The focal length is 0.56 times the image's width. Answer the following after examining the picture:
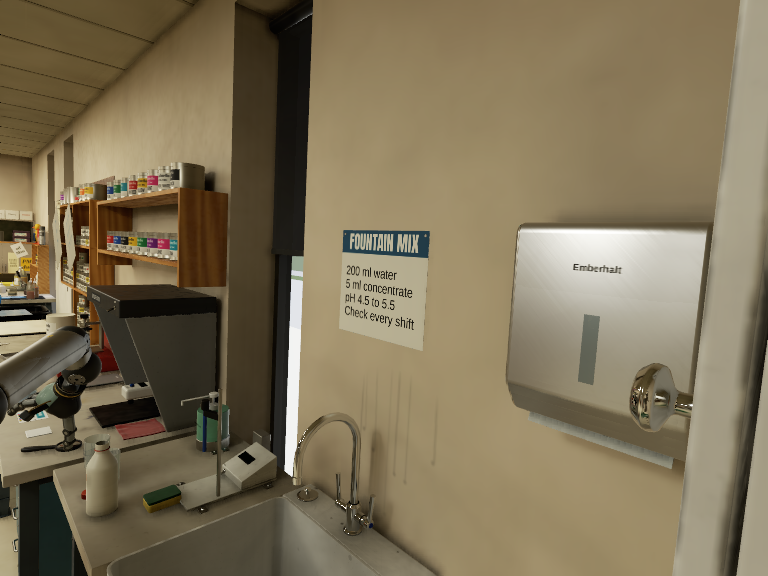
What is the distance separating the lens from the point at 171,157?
238.5cm

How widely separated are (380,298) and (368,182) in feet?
1.077

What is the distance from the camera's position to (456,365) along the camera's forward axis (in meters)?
1.036

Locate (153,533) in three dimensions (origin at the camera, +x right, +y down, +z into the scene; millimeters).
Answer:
(-640, 682, 1229)

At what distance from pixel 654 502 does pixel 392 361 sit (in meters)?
0.642

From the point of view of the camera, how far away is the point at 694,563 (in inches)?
6.83

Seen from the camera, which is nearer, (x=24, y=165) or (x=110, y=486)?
(x=110, y=486)

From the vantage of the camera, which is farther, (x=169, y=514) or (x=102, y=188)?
(x=102, y=188)

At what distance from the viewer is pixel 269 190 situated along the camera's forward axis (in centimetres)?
199.8

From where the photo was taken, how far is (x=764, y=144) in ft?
0.510

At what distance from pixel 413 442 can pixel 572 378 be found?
552 millimetres

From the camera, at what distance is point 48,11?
2.251 metres

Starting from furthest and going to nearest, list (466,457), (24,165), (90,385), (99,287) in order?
(24,165) > (90,385) > (99,287) > (466,457)

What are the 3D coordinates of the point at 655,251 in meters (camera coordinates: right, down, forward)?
(0.379, -0.051, 0.618)

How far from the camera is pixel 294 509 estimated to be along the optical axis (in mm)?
1340

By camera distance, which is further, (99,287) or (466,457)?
(99,287)

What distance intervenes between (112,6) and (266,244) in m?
1.432

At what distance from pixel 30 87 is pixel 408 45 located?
3.800m

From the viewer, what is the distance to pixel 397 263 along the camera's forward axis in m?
1.167

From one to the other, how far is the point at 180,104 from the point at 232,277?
103.8 cm

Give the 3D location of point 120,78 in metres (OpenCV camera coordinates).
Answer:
(-1.836, -1.460, 3.084)

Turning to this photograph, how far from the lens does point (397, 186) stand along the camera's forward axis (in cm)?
116.2

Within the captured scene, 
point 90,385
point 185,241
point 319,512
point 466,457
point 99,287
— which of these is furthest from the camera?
point 90,385
